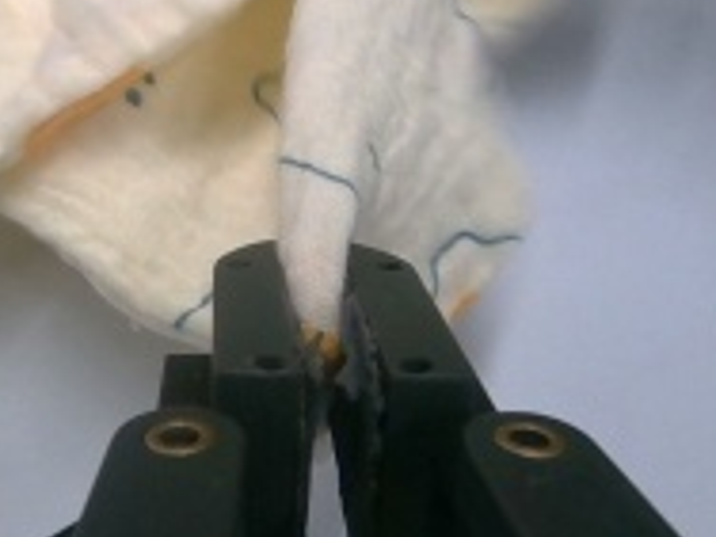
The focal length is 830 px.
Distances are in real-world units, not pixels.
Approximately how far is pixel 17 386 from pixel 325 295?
2.71 inches

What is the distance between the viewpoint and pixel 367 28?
124 millimetres

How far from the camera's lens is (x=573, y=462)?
0.244ft

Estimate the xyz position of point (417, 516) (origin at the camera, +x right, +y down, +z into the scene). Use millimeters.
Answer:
(6, 25, 82)

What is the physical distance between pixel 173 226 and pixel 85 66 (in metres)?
0.026

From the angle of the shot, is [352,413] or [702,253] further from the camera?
[702,253]

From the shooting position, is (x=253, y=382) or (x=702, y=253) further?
(x=702, y=253)

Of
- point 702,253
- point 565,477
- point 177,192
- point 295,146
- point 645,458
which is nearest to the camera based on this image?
point 565,477

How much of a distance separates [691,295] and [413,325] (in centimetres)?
11.4

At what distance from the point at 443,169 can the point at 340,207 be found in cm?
3.2

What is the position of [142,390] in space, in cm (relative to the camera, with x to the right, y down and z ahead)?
(-3.9, 2.2, 14.3)

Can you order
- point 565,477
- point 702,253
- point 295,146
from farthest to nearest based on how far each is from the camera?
1. point 702,253
2. point 295,146
3. point 565,477

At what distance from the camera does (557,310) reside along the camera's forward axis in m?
0.172

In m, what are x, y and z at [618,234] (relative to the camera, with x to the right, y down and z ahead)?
(0.056, -0.007, 0.190)

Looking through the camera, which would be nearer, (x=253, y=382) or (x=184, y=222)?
(x=253, y=382)

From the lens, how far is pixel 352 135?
11.0 centimetres

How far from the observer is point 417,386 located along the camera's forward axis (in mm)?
80

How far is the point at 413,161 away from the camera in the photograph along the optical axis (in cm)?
12.8

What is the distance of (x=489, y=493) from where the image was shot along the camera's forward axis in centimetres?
6.9

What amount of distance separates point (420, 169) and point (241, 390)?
0.060 meters

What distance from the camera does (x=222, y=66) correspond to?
0.138m

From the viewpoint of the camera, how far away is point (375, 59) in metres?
0.122

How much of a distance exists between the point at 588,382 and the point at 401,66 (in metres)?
0.073
